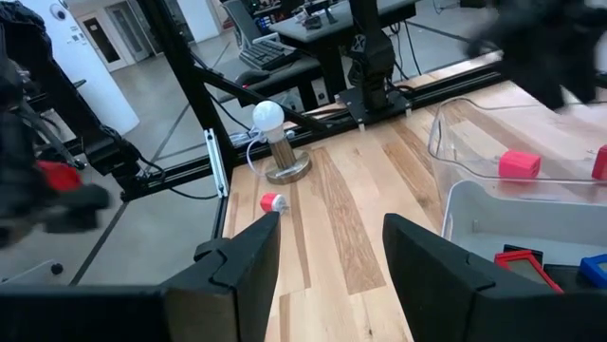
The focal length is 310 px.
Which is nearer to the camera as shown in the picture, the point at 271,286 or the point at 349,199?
the point at 271,286

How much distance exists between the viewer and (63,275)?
6.804ft

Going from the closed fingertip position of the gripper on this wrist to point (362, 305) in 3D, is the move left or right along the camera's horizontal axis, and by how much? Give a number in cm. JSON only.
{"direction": "right", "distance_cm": 5.8}

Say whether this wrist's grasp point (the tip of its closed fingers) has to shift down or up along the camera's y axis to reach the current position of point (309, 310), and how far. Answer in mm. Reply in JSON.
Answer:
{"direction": "down", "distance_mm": 148}

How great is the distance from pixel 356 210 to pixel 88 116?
0.573 m

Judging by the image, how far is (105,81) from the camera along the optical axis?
3.723 meters

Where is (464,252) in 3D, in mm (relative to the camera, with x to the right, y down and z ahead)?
(39, 20, 75)

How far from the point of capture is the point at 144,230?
2.258 metres

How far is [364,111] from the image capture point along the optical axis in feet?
2.311

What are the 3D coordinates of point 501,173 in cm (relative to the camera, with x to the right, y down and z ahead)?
(28.7, 0.2, 44.1)

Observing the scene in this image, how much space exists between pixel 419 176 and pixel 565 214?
208 mm

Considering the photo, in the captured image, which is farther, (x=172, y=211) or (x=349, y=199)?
(x=172, y=211)

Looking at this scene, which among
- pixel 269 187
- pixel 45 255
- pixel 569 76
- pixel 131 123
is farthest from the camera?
pixel 131 123

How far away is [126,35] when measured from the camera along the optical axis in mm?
5450

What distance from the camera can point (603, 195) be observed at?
0.376m

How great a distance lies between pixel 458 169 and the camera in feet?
1.150

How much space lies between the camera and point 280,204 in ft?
1.736

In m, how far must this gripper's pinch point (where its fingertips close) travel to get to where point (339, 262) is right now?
0.323

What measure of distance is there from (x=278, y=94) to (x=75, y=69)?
12.062 ft

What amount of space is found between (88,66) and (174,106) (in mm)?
1123

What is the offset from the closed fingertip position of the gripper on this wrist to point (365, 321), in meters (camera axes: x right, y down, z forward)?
(0.058, 0.147, 0.228)

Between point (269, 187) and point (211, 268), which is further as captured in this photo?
point (269, 187)

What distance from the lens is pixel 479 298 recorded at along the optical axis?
0.186 ft

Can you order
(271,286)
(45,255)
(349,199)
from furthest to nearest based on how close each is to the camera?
(45,255) > (349,199) > (271,286)

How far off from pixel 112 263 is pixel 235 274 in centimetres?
241.3

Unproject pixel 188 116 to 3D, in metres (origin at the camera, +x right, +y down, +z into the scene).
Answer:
(-1.487, -0.717, 3.949)

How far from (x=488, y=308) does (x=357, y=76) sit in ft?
2.165
